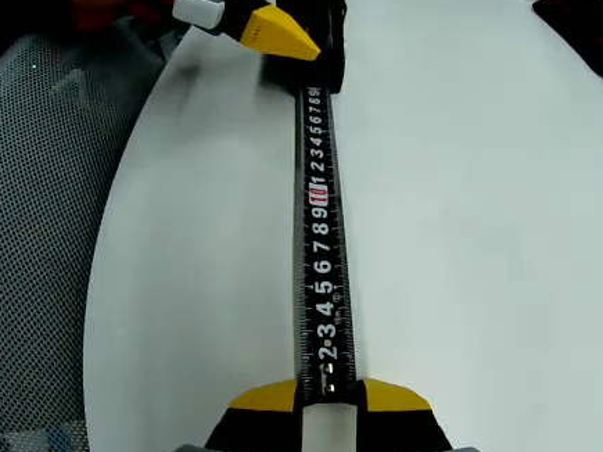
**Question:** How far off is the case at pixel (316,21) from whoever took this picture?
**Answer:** 17.1 cm.

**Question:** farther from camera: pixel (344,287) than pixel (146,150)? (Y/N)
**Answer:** N.

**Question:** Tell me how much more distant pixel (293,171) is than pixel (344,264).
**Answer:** 4.5 cm.

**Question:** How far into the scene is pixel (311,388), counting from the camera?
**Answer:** 10.2 cm.

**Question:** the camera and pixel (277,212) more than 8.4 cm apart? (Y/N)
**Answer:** Y.

